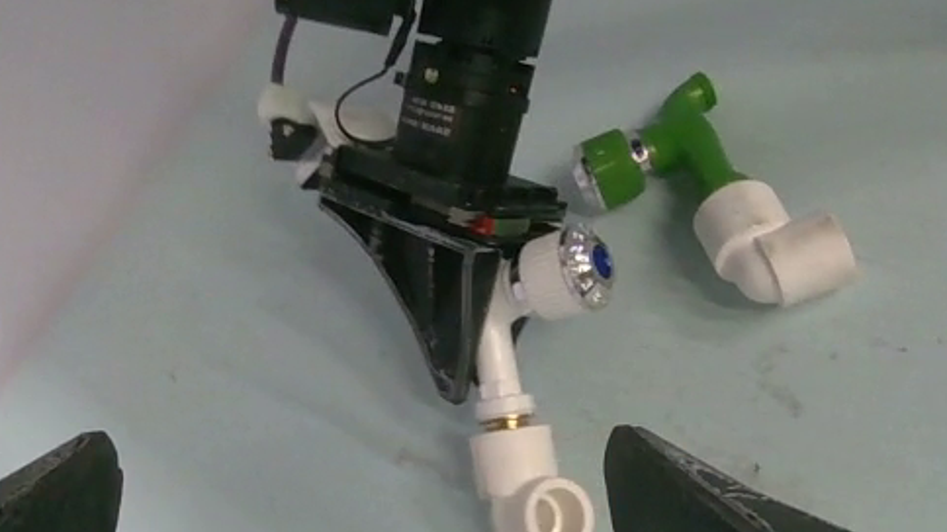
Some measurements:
The side offset from the fingertips to the white elbow fitting at pixel (x=785, y=257) works out to 178 millimeters to the right.
Distance from the fingertips to the white pipe fitting at pixel (x=560, y=286): 225 millimeters.
Depth-wise, along the approach, the white elbow fitting at pixel (x=785, y=257) lies in front of the fingers by 169 millimeters.
